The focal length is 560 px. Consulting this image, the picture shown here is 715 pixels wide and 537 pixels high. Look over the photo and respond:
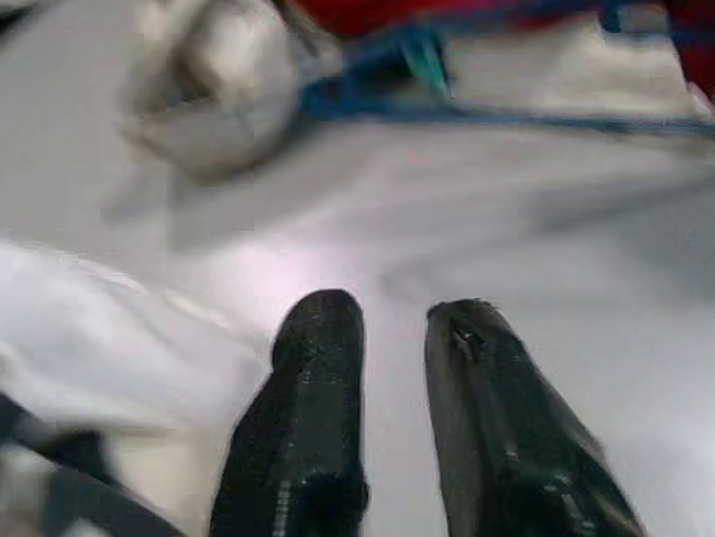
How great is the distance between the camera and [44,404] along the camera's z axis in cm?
15.7

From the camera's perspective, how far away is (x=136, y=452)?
0.161m

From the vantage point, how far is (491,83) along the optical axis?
0.347 m

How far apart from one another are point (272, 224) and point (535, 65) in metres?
0.184

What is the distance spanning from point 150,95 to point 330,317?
0.318 metres

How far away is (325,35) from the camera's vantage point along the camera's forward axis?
384 mm

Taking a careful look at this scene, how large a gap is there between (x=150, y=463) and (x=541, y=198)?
0.724 feet

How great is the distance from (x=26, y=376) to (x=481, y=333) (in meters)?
0.145

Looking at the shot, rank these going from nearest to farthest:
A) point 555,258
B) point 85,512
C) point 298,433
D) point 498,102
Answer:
1. point 298,433
2. point 85,512
3. point 555,258
4. point 498,102

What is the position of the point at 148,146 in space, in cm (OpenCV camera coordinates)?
(-13.1, -7.6, 35.0)

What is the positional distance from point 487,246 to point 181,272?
6.33 inches

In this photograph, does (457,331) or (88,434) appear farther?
(88,434)

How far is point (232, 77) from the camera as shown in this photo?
13.58 inches

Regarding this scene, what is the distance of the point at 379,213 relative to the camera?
0.305 m

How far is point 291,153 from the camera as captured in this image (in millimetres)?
362

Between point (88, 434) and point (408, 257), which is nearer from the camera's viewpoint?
point (88, 434)

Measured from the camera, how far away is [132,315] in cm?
20.1

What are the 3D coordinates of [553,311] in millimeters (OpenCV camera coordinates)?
(82, 18, 236)

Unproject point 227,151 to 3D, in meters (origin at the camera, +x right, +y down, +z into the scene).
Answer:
(-0.083, -0.073, 0.354)

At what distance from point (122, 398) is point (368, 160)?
0.711 ft

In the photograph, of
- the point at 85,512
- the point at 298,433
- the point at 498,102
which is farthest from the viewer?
the point at 498,102

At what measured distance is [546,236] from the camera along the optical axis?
0.268 meters

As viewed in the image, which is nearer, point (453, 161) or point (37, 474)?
point (37, 474)
